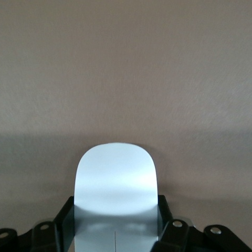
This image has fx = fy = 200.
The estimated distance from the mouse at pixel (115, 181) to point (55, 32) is one hundred twenty-six millimetres.
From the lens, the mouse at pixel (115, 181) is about one hundred forty-four millimetres away.
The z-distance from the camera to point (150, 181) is one hundred forty-four millimetres.
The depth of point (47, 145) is one hundred sixty-three millimetres.
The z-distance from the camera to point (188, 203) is one hundred fifty-eight millimetres.
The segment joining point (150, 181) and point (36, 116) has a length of one hundred three millimetres.
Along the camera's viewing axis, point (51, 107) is one hundred sixty-four millimetres out.
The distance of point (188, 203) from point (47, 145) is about one hundred twenty millimetres.
